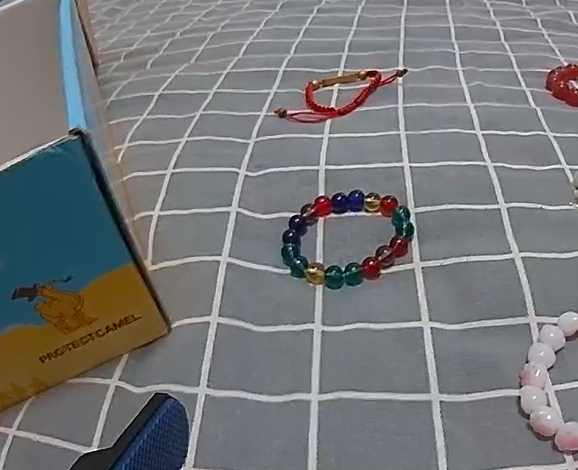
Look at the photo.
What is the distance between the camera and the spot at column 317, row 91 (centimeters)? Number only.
38.3
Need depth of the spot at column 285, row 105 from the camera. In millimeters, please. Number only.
369
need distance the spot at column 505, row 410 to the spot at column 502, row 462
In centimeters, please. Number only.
2.3
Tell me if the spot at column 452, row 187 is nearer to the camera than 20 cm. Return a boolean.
false
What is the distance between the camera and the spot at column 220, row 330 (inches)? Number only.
9.1
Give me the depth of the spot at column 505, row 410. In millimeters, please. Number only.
178
